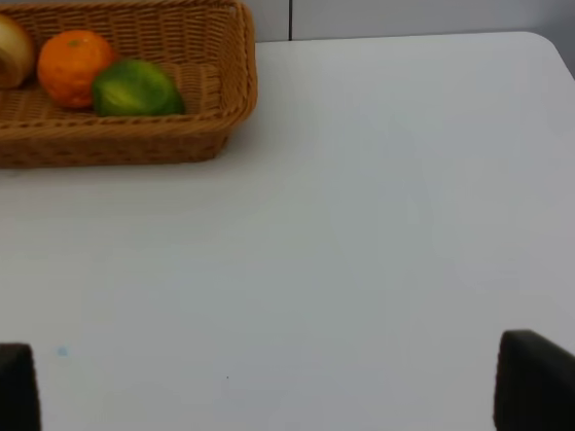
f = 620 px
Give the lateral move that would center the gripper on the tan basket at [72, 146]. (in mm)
left 144
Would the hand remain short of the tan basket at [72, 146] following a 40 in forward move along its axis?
No
